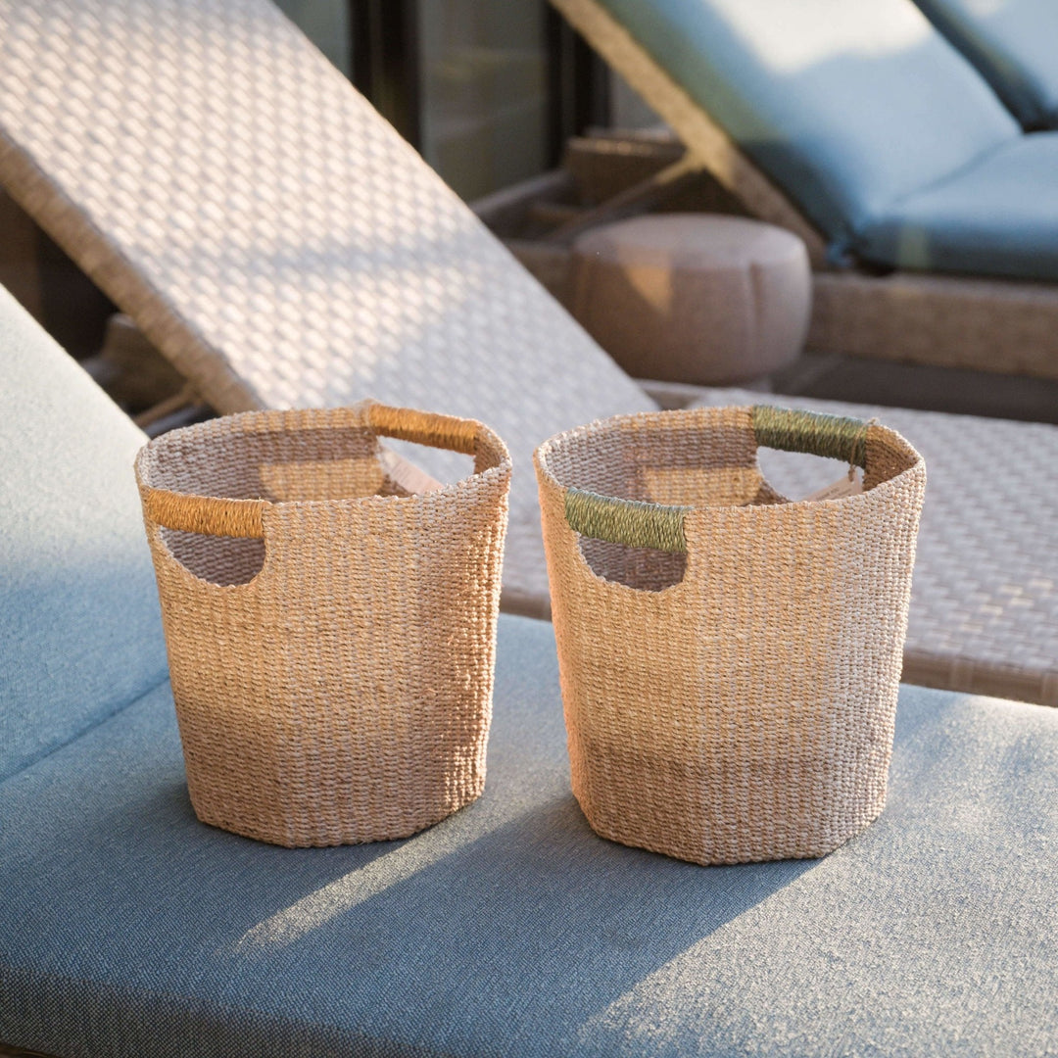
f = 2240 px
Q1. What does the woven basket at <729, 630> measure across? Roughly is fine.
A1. Somewhere near 1 foot.

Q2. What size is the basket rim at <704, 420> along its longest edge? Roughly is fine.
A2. Somewhere around 1 foot.

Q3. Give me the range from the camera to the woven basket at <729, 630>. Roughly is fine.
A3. The woven basket at <729, 630> sits about 5 feet away.

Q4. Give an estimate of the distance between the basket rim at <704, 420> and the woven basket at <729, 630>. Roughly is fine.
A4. The distance is about 1 foot.

